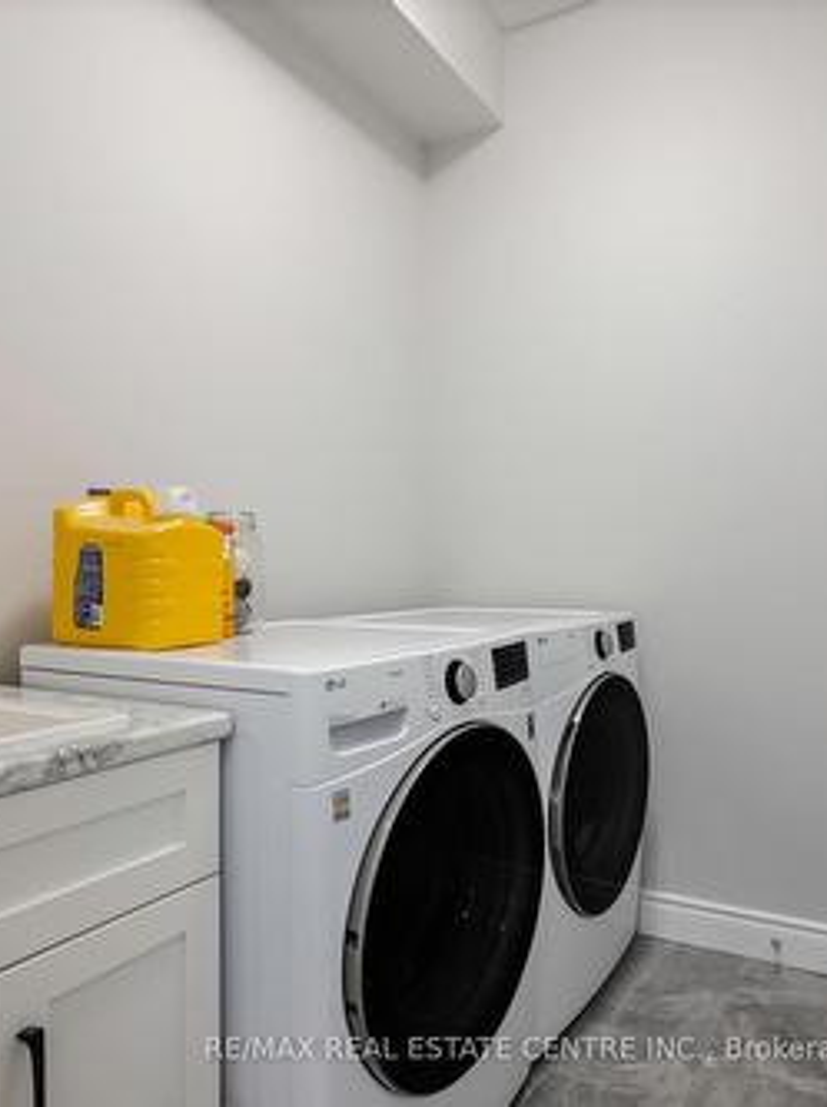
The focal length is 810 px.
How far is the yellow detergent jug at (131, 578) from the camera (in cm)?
141.4
